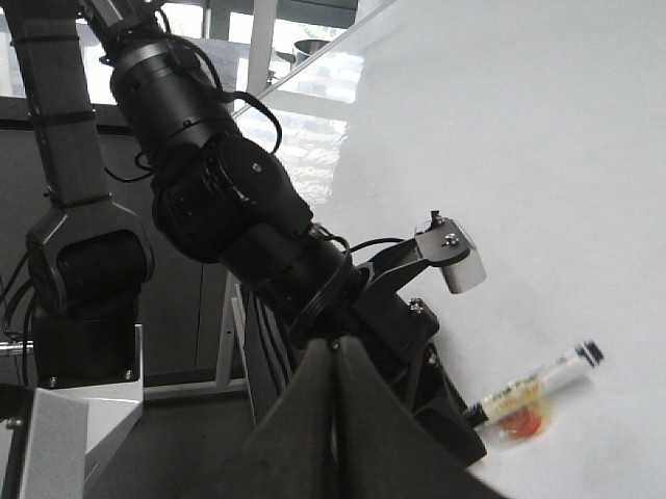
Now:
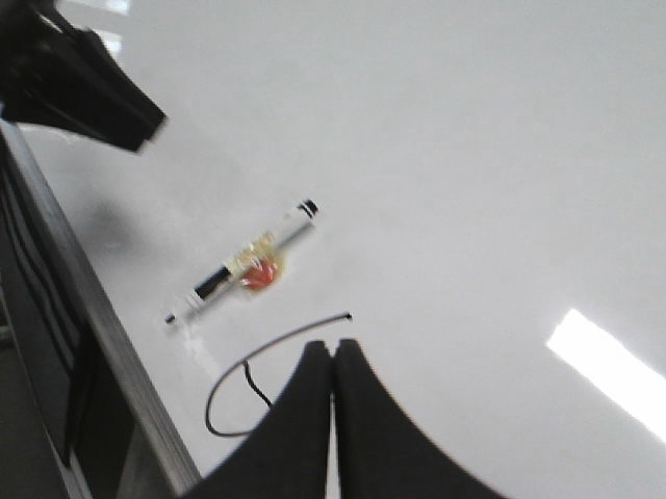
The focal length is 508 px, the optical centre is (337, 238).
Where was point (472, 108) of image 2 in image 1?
out of view
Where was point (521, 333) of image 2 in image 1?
out of view
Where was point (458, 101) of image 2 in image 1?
out of view
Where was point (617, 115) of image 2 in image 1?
out of view
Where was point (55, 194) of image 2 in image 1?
hidden
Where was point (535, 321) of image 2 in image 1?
out of view
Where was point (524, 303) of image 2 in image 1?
out of view
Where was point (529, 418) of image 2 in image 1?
out of view
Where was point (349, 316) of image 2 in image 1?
out of view
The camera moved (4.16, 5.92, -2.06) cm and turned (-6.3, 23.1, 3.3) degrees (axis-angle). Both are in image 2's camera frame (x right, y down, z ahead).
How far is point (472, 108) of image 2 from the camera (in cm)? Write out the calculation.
Same point in image 1: out of view, so can't triangulate
Estimated depth: about 40.6 cm
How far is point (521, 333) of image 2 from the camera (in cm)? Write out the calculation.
Same point in image 1: out of view, so can't triangulate
Estimated depth: about 31.5 cm
